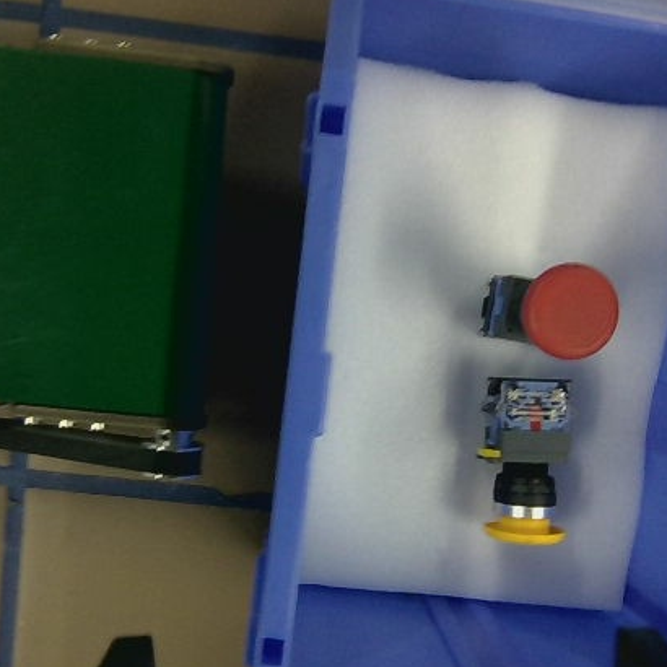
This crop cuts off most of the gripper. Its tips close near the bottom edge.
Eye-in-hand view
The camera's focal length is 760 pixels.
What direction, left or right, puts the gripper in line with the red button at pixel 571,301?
right
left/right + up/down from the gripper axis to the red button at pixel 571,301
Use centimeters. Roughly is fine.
right by 9, up by 7
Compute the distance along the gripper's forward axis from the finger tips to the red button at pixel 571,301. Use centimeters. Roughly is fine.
15
